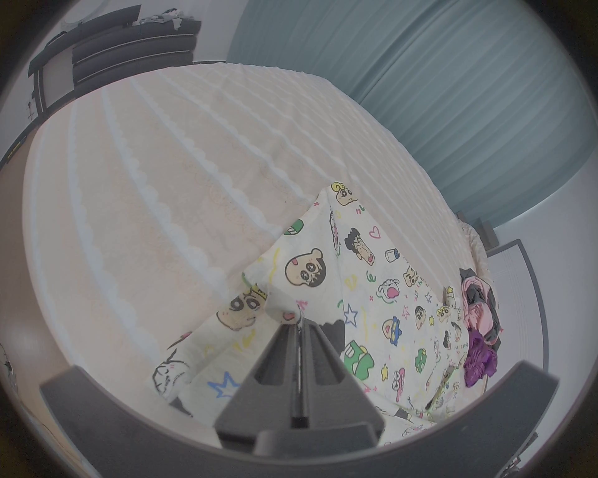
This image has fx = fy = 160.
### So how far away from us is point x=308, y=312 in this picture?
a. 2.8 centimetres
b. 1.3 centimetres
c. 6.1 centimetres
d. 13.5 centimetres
d

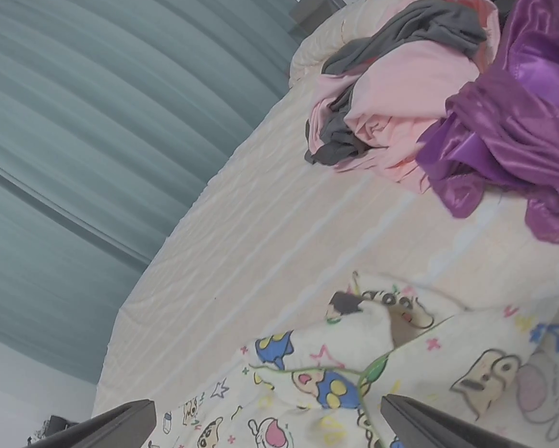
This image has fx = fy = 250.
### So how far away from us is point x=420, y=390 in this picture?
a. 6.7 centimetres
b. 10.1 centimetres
b

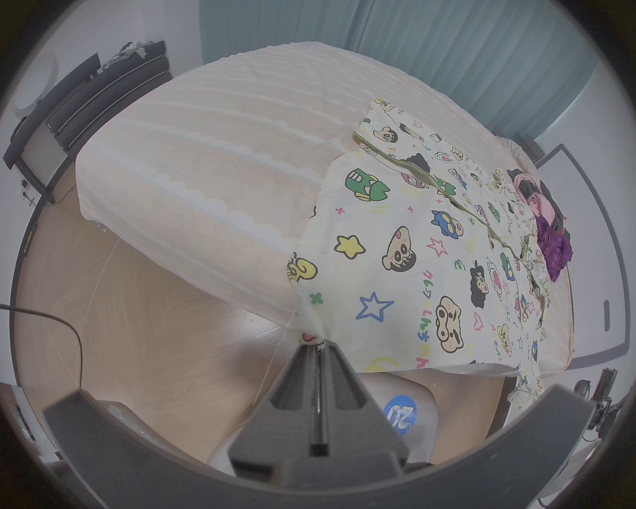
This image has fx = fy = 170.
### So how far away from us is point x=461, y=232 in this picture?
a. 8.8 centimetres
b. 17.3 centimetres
b

